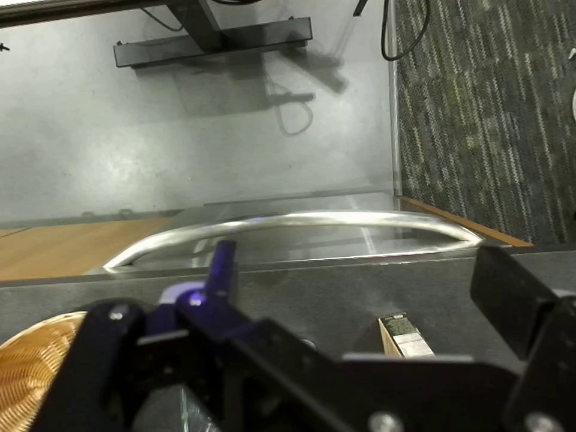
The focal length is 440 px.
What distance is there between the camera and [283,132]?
143.0 cm

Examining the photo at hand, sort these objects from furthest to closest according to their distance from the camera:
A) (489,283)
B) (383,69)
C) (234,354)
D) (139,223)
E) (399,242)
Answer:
(383,69) > (139,223) > (399,242) > (489,283) > (234,354)

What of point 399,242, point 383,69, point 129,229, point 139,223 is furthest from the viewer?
point 383,69

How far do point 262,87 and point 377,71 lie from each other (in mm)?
369

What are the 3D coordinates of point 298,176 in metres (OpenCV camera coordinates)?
(0.034, -0.132, 1.451)

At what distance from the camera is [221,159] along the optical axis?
1.440m

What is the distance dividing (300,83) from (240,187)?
0.387 m

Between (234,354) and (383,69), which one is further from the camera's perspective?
(383,69)

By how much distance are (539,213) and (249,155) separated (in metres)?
0.986

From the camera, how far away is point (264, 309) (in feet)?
1.869

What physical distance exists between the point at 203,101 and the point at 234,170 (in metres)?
0.239

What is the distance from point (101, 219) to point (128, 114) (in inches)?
14.16

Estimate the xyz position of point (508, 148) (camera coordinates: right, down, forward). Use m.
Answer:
(0.720, -0.221, 1.455)

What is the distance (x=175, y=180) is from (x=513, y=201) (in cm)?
112.2

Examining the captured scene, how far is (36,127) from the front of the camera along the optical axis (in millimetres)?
1409

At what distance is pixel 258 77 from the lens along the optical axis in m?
1.403

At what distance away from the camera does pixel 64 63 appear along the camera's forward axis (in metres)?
1.384

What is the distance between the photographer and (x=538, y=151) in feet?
4.788

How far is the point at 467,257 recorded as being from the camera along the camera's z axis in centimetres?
56.4

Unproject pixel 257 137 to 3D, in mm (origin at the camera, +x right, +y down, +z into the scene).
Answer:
(-101, -257, 1432)

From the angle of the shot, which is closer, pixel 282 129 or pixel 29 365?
pixel 29 365

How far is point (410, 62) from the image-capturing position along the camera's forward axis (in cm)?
140.9

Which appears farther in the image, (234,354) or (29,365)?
(29,365)
